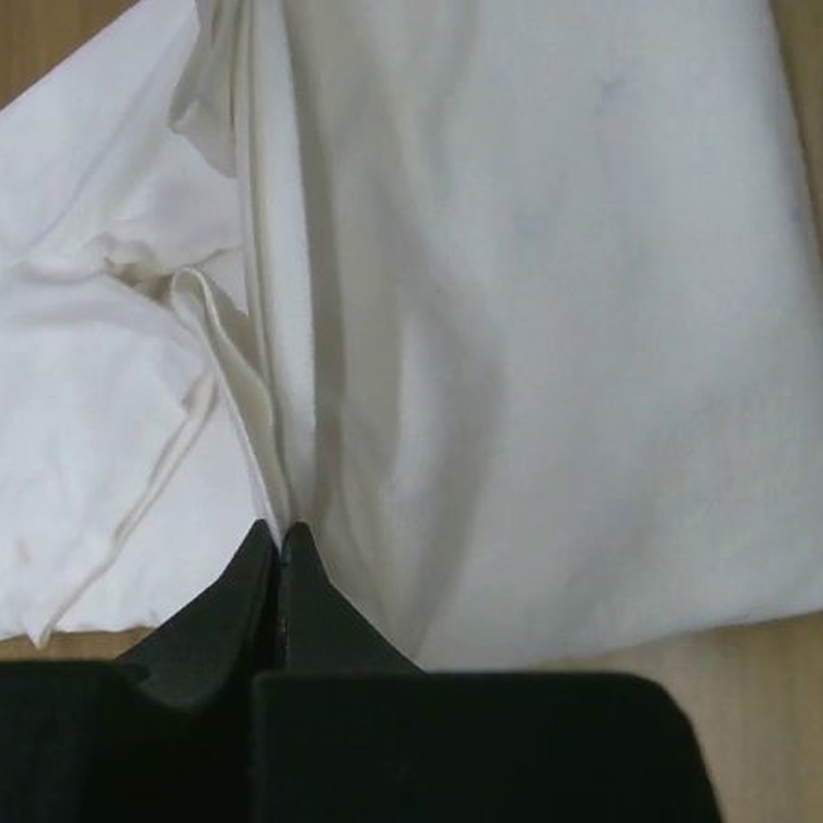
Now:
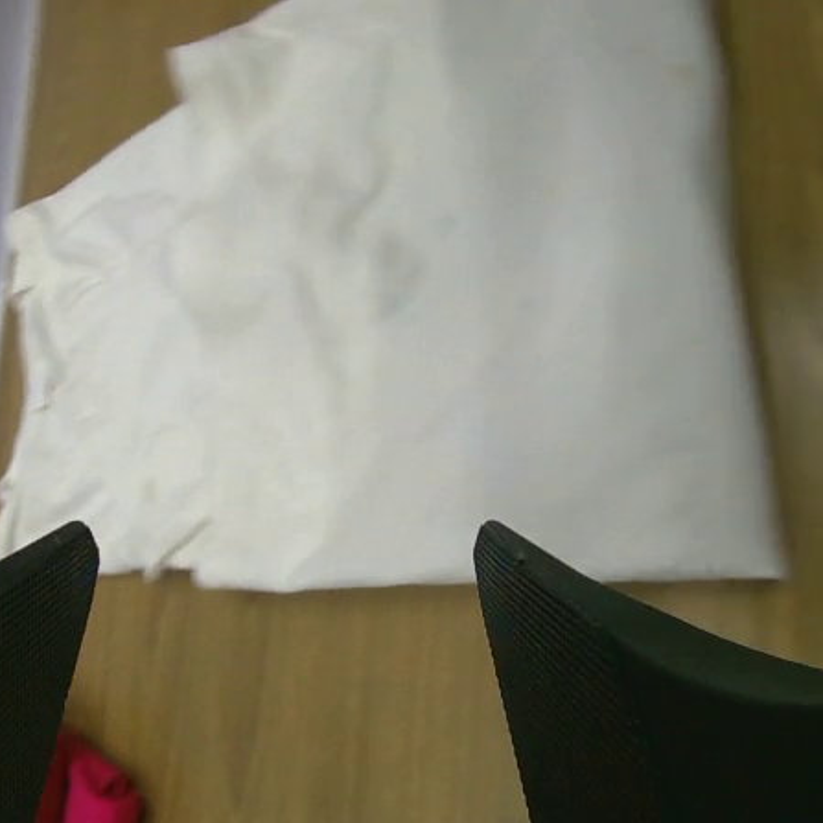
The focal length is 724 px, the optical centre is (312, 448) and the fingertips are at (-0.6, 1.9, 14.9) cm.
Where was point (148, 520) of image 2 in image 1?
[27, 583]
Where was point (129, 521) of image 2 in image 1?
[8, 585]
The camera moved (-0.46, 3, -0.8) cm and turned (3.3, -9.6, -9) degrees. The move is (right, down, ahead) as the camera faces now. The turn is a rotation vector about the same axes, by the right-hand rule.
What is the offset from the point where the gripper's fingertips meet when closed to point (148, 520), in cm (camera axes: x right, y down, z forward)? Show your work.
In image 1: (27, 583)
Lens distortion: small
With the camera's turn undone = (27, 583) rotated by (-3.3, 9.6, 9) degrees = (137, 583)
Disparity in y = 583 - 520 = 63 px
Pixels from centre = 583 - 448 = 135 px
Depth = (focal length · move down - pixels from centre · move ahead) / disparity = (724 · 3 - 135 · (-0.8)) / 63 = (2172 - (-108)) / 63 = 2280 / 63 = 36.2 cm
Right of the camera = (x - centre x) · depth / focal length = (148 - 312) · 36.2 / 724 = -8.2 cm
Down from the camera = (y - centre y) · depth / focal length = (520 - 448) · 36.2 / 724 = 3.6 cm
Offset = (right, down, depth) - fingertips = (-8.2, 3.6, 36.2) - (-0.6, 1.9, 14.9) = (-7.6, 1.7, 21.3) cm
Would closing now pinch that exact spot? no
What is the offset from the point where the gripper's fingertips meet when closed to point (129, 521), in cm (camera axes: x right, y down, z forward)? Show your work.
In image 1: (8, 585)
Lens distortion: small
With the camera's turn undone = (8, 585) rotated by (-3.3, 9.6, 9) degrees = (120, 582)
Disparity in y = 582 - 521 = 61 px
Pixels from centre = 582 - 448 = 134 px
Depth = (focal length · move down - pixels from centre · move ahead) / disparity = (724 · 3 - 134 · (-0.8)) / 61 = (2172 - (-107.2)) / 61 = 2279.2 / 61 = 37.4 cm
Right of the camera = (x - centre x) · depth / focal length = (129 - 312) · 37.4 / 724 = -9.5 cm
Down from the camera = (y - centre y) · depth / focal length = (521 - 448) · 37.4 / 724 = 3.8 cm
Offset = (right, down, depth) - fingertips = (-9.5, 3.8, 37.4) - (-0.6, 1.9, 14.9) = (-8.9, 1.9, 22.5) cm
Would closing now pinch that exact spot? no
